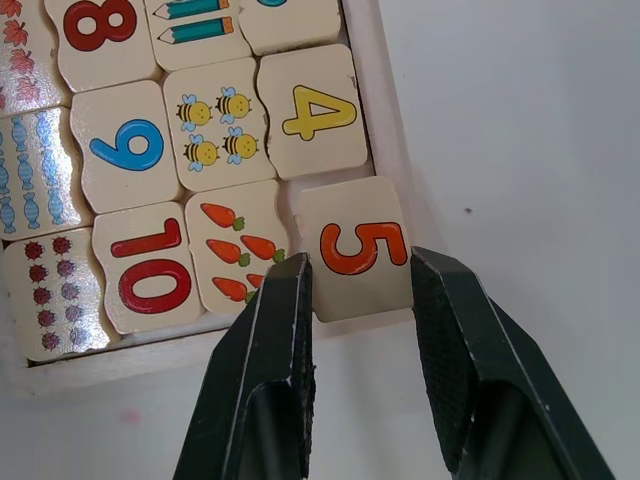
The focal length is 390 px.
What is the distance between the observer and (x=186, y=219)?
11.4cm

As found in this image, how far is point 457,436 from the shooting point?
0.223 ft

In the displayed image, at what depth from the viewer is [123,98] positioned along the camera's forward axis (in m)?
0.112

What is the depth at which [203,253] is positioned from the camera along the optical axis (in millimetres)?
114

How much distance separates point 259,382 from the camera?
2.40 inches

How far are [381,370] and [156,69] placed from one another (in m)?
0.111

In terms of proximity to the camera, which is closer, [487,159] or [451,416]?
[451,416]

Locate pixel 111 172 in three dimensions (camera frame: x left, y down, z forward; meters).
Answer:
(0.061, -0.020, 0.114)

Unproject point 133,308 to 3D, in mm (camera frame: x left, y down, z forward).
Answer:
(55, 20, 115)

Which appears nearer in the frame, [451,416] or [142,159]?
[451,416]

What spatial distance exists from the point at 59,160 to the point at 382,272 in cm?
9.9

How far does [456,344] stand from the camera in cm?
6.7

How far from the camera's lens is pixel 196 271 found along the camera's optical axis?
0.374 ft

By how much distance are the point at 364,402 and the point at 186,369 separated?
5.5 cm

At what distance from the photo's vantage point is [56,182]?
0.375ft

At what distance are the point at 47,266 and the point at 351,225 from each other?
91mm

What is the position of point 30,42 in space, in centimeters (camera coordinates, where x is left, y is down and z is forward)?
(8.4, -5.8, 11.3)

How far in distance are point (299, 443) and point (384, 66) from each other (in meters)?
0.100

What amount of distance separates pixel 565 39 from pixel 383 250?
0.277ft

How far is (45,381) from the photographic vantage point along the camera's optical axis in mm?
121
